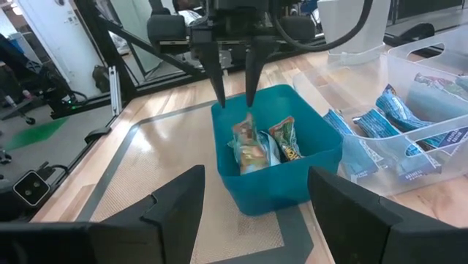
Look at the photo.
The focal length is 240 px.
How far to the left or right of where the gripper is pointing is the teal bin at (281,184)? [inches] Tell me briefly. -> Should be 1.4 inches right.
How far is the blue bars at (395,110) from the end of the gripper fingers? [inches] Tell me briefly. -> My estimate: 11.1 inches.
How far ahead of the fingertips, in the direction they point, is the teal bin at (281,184)? [inches] Tell me briefly. -> I'd say 4.1 inches.
From the gripper's perspective, how far above or below its aim is the teal bin at (281,184)? [inches] Tell me briefly. -> Shift 2.9 inches down to line up.
